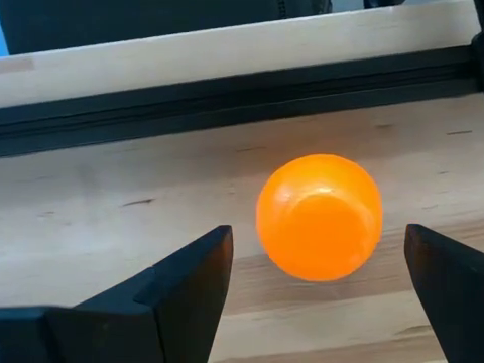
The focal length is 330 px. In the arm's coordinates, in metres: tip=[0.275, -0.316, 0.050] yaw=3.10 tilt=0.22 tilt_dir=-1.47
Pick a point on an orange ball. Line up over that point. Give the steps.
Orange ball: pixel (320, 216)
Going straight down, the gripper lands at: (320, 232)
Offset right in the picture ≈ 0.000 m
Offset up in the picture ≈ 0.006 m
Picture right, in the arm's axes = (cos(yaw), sin(yaw)) = (cos(3.10), sin(3.10)) = (-0.999, 0.042)
Picture up, in the arm's axes = (-sin(yaw), cos(yaw)) = (-0.042, -0.999)
Move = offset right · picture right + offset up · picture up = 0.000 · (-0.999, 0.042) + 0.006 · (-0.042, -0.999) = (0.000, -0.006) m
Goal = tip + move = (0.275, -0.316) + (0.000, -0.006) = (0.275, -0.322) m
Distance to move = √(0.000² + (-0.006)²) = 0.006 m
Lined up before the move (within 0.02 m)? 0.006 < 0.02, so yes
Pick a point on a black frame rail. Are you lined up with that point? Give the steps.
Black frame rail: pixel (264, 96)
Going straight down, the gripper lands at: (320, 232)
Offset right in the picture ≈ -0.023 m
Offset up in the picture ≈ 0.052 m
Picture right, in the arm's axes = (cos(yaw), sin(yaw)) = (cos(3.10), sin(3.10)) = (-0.999, 0.042)
Picture up, in the arm's axes = (-sin(yaw), cos(yaw)) = (-0.042, -0.999)
Move = offset right · picture right + offset up · picture up = -0.023 · (-0.999, 0.042) + 0.052 · (-0.042, -0.999) = (0.021, -0.053) m
Goal = tip + move = (0.275, -0.316) + (0.021, -0.053) = (0.296, -0.369) m
Distance to move = √(0.021² + (-0.053)²) = 0.057 m
Lined up (within 0.02 m)? 0.057 ≥ 0.02, so no
